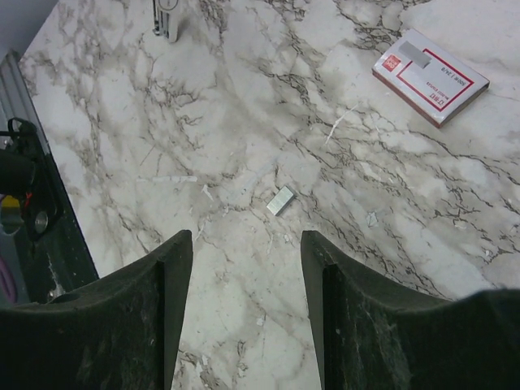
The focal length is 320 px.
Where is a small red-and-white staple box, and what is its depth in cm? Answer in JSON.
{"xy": [431, 77], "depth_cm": 22.0}
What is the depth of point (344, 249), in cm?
24.1
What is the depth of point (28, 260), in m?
0.441
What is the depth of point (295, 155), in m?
0.273
